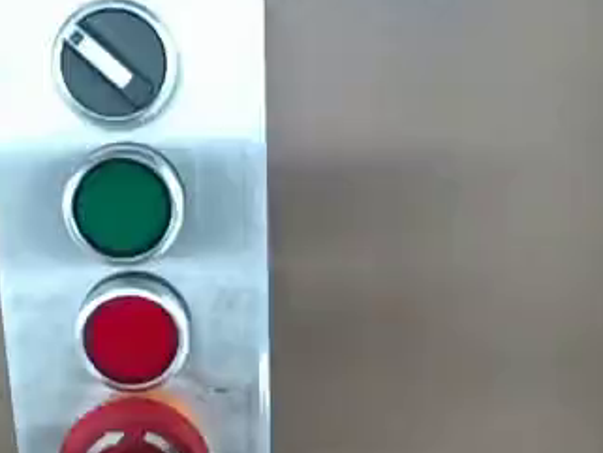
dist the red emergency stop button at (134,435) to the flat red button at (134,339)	2.3 centimetres
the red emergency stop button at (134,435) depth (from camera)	16.8 centimetres
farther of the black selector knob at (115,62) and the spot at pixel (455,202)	The spot at pixel (455,202)
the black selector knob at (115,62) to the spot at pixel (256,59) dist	3.5 centimetres
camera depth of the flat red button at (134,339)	17.5 centimetres
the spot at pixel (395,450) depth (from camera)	27.9 centimetres
